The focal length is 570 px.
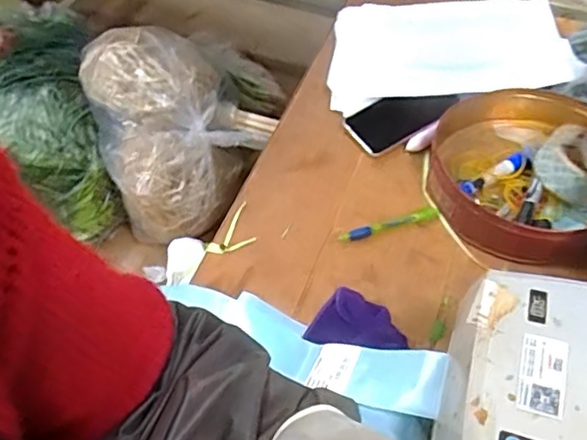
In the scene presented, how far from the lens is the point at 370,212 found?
0.74 m

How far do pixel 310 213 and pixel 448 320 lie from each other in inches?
8.57

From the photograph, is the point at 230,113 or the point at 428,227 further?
the point at 230,113

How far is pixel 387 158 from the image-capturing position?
819 millimetres

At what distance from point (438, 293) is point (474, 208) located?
0.388 ft

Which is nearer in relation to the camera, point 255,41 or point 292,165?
point 292,165

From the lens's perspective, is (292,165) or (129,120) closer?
(292,165)

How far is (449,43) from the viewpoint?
97.8cm

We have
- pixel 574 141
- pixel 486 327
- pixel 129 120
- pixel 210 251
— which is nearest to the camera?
pixel 486 327

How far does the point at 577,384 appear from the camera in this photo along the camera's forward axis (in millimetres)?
423

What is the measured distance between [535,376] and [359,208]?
0.36 meters

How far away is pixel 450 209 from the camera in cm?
73.4

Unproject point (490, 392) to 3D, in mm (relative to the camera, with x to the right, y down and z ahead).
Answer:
(149, 130, 430)

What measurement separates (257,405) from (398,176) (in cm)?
57.5

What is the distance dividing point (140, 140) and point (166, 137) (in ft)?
0.24

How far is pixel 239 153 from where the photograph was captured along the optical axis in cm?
184.9

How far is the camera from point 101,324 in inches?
10.58

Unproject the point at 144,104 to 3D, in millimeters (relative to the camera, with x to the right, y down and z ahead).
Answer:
(-394, -306, 1509)

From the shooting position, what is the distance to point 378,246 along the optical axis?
0.72 metres

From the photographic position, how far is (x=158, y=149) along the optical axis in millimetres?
1498

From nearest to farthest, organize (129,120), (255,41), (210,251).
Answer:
(210,251)
(129,120)
(255,41)

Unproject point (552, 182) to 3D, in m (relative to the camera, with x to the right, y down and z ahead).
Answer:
(0.332, -0.048, 0.732)

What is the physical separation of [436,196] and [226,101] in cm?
113.6
